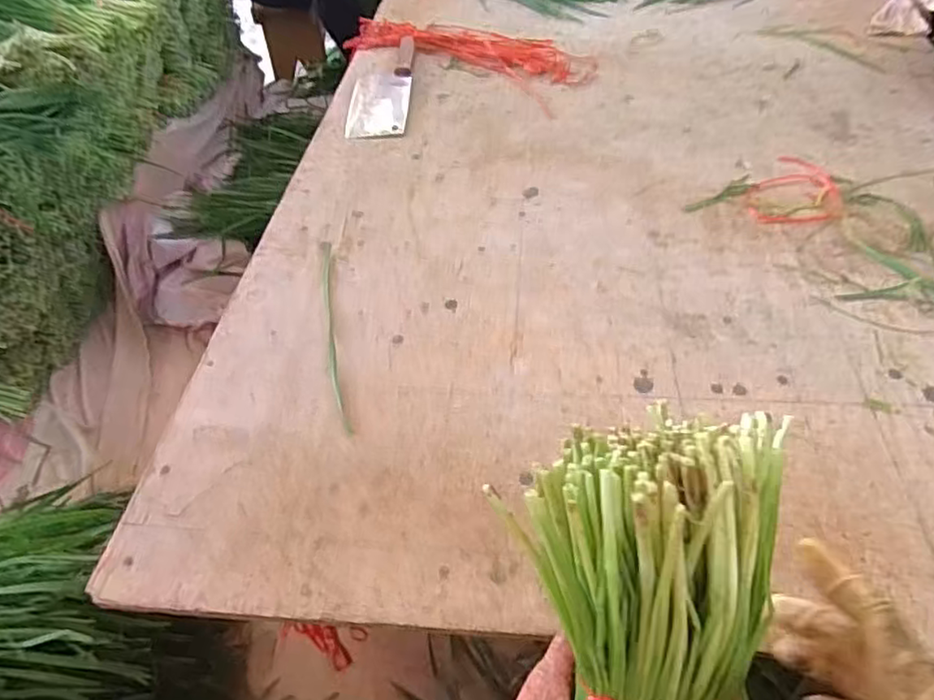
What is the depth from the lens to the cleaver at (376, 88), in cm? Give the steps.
Opposite edges: (406, 36), (389, 137)
True size parallel to the image plane ≈ 15.9 cm
Apparent size = √((406 - 389)² + (137 - 36)²) = 102 px
Focal length ≈ 630 px
Depth = focal length · true size / apparent size = 630 · 15.9 / 102 = 98.2 cm
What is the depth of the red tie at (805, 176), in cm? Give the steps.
Opposite edges: (745, 194), (841, 194)
True size parallel to the image plane ≈ 11.4 cm
Apparent size = 841 - 745 = 96 px
Depth = focal length · true size / apparent size = 630 · 11.4 / 96 = 74.8 cm
